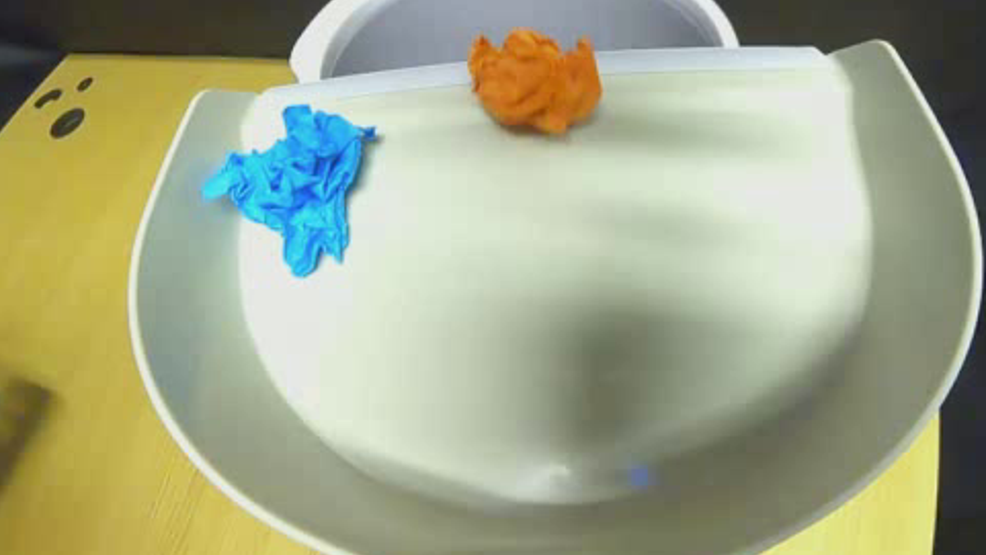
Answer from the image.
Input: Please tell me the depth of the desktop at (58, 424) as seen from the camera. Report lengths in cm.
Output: It's 43.5 centimetres away.
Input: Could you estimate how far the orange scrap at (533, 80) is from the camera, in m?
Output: It's roughly 0.169 metres from the lens.
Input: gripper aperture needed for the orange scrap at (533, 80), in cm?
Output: About 3.5 centimetres across.
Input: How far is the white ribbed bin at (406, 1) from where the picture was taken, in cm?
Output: Looks like 36.6 centimetres.
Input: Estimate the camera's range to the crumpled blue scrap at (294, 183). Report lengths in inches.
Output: 6.5 inches.
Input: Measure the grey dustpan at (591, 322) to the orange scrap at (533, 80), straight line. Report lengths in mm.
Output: That's roughly 73 millimetres.
